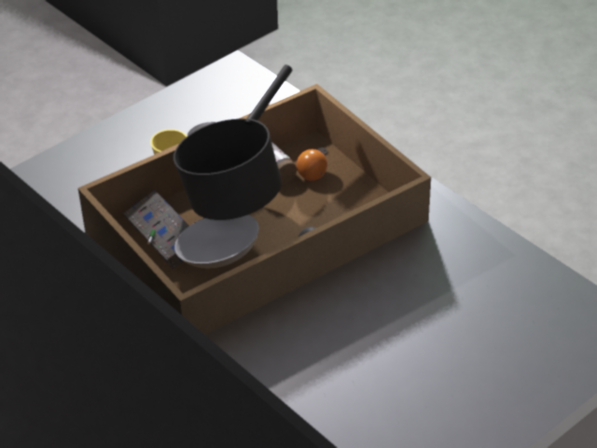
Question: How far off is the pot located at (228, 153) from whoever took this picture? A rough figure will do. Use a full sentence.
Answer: The pot located at (228, 153) lies at roughly 10 feet from the camera.

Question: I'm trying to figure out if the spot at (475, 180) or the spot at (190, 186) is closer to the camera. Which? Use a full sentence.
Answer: The nearer to the camera, of the spot at (475, 180) and the spot at (190, 186), is the spot at (190, 186).

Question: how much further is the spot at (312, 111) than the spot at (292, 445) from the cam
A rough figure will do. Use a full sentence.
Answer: Relative to the spot at (292, 445), the spot at (312, 111) is further back by 3 feet.

